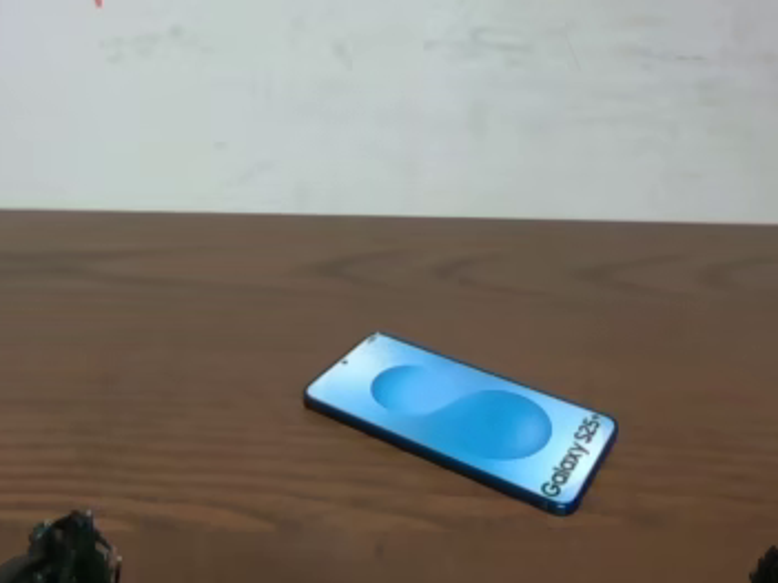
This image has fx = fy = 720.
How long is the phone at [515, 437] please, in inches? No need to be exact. Somewhere around 6 in.
